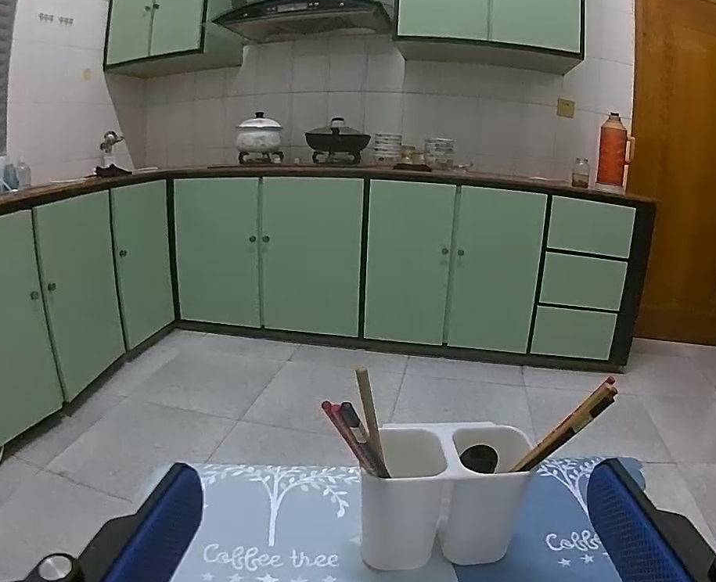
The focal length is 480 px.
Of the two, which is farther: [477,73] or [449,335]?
[477,73]

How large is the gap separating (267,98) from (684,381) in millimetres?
2560

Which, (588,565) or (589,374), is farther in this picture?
(589,374)

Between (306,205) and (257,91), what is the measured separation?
91.9cm

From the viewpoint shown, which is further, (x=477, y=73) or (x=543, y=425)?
(x=477, y=73)

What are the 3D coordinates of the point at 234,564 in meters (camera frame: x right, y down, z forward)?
(-0.121, 0.253, 0.388)

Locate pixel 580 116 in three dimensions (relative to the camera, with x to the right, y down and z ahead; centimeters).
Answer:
(110.0, -90.2, 213.1)

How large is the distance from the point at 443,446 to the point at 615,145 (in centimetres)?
187.5

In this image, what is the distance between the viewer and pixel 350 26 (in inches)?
83.79

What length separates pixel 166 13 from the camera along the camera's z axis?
6.477 feet

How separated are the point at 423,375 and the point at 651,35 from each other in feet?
6.92

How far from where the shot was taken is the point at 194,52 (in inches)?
79.53

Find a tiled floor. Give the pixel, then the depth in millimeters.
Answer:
(473, 374), 1918 millimeters

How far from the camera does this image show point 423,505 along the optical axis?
360 millimetres

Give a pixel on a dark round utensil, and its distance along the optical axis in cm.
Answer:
(479, 458), 37.0 cm

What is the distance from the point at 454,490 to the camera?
36.0 centimetres

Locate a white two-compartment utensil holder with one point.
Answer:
(442, 503)

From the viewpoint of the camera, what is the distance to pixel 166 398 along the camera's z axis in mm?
1657

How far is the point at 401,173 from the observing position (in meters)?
1.88

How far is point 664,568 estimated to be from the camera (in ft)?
0.23
